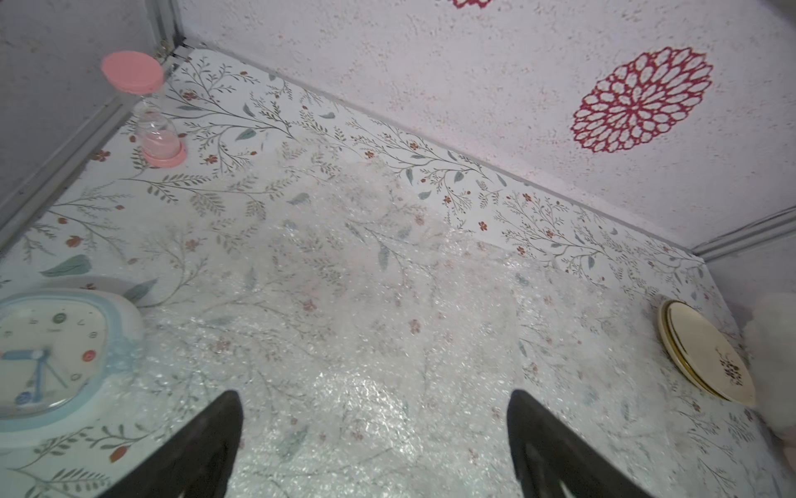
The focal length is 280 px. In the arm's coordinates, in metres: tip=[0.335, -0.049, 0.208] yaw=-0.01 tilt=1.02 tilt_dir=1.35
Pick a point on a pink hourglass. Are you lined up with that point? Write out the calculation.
Pink hourglass: pixel (134, 73)
Spot straight below the gripper: (310, 412)
Error right in the image ~ -0.199 m
Error up in the image ~ 0.251 m
Image right, in the arm's axes = (cos(yaw), sin(yaw)) = (cos(-0.01), sin(-0.01)) = (1.000, -0.010)
Image up, in the arm's axes = (-sin(yaw), cos(yaw)) = (0.010, 1.000)
Move = error right * image right + error up * image up = -0.199 * (1.000, -0.010) + 0.251 * (0.010, 1.000) = (-0.196, 0.253) m
Target = tip + move = (0.335, -0.049) + (-0.196, 0.253) = (0.139, 0.204) m
Distance to move = sqrt((-0.196)**2 + 0.253**2) = 0.320 m
Lined up (within 0.02 m)? 0.320 >= 0.02, so no
